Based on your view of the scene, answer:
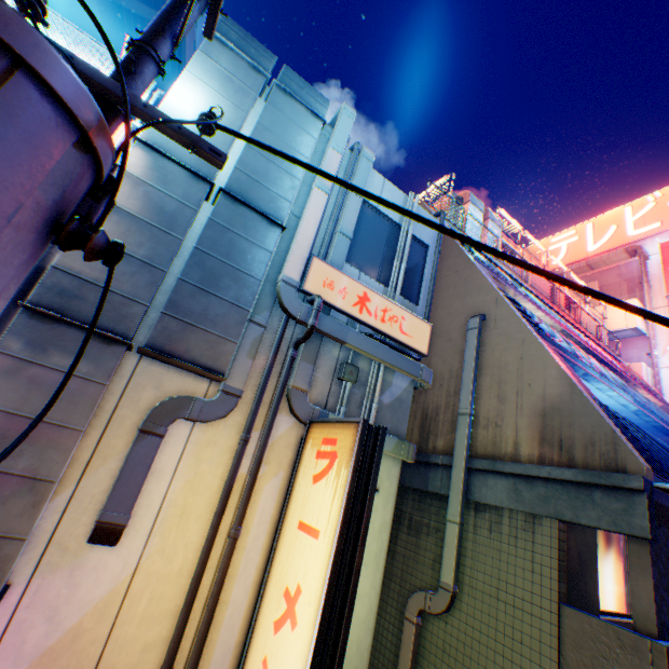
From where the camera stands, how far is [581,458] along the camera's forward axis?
18.0 ft

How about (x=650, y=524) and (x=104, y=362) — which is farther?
(x=650, y=524)

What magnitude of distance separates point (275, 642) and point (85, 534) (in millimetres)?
2365

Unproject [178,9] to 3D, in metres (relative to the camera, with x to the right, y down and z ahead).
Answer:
(-1.20, -2.51, 2.66)

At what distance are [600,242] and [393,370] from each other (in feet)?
106

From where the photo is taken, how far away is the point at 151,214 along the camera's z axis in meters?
4.38

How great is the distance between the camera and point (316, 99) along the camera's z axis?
6.37 metres

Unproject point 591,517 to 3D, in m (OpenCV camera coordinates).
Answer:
(3.76, 2.67, 5.05)

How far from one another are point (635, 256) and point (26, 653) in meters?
34.6

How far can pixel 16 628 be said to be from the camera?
3.35 m

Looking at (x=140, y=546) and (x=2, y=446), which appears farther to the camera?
(x=140, y=546)

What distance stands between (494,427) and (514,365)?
1.35 meters

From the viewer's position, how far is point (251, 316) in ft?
16.9

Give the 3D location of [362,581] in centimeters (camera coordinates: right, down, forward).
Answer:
(43, 383, 536)

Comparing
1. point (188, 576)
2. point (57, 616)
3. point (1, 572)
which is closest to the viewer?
point (1, 572)

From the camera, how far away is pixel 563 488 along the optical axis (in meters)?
5.49

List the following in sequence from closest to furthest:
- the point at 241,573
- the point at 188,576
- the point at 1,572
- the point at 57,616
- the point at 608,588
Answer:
the point at 1,572 < the point at 57,616 < the point at 188,576 < the point at 241,573 < the point at 608,588

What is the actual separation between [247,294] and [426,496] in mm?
5950

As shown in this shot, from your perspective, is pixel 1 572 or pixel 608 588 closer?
pixel 1 572

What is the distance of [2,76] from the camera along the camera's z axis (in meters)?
1.01

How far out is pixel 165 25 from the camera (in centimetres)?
257

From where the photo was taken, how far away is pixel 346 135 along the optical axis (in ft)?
22.0

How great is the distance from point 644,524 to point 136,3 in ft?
84.9
